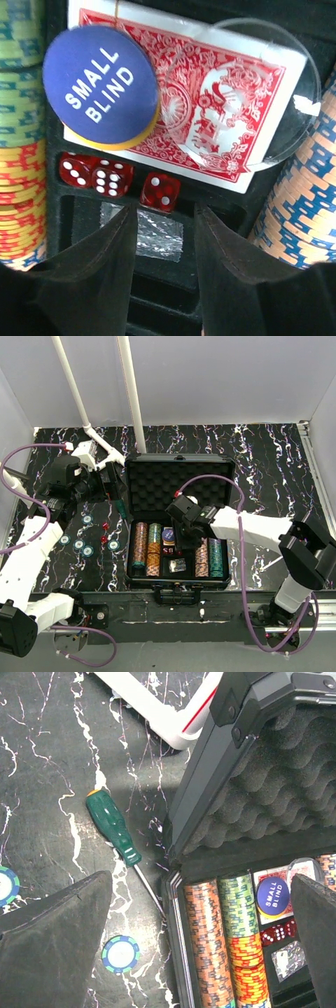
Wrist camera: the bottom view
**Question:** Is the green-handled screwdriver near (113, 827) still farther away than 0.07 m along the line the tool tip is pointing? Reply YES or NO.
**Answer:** YES

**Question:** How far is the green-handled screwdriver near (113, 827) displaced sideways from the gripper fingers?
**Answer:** Probably 9.3 cm left.

